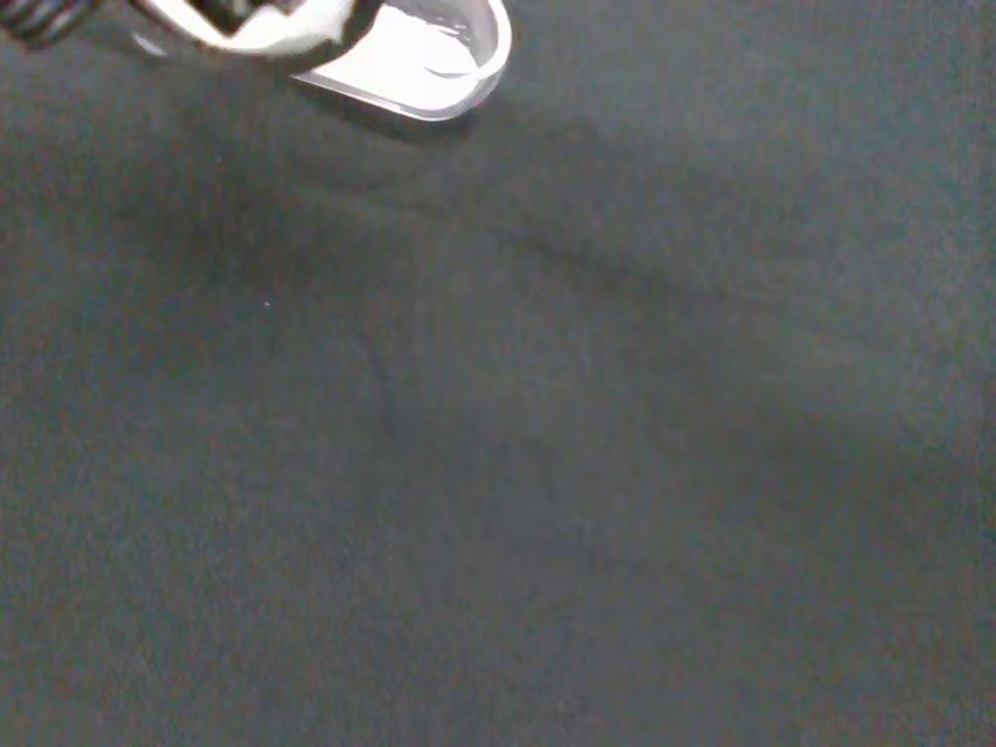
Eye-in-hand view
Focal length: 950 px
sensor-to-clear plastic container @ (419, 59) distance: 21.2 centimeters
